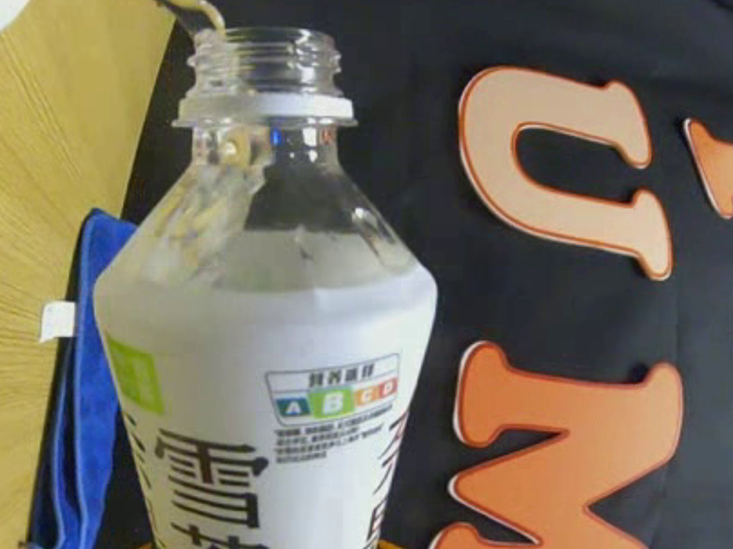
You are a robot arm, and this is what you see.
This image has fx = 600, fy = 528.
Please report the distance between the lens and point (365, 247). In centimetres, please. Looks like 8.4 centimetres.
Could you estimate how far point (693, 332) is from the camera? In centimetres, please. Depth: 65.3 centimetres.
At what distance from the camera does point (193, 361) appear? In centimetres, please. The depth is 7.1 centimetres.
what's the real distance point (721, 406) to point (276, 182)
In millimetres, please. Looks like 750 millimetres.
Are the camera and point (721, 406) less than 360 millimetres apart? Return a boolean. False
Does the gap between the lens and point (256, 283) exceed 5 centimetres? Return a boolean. True
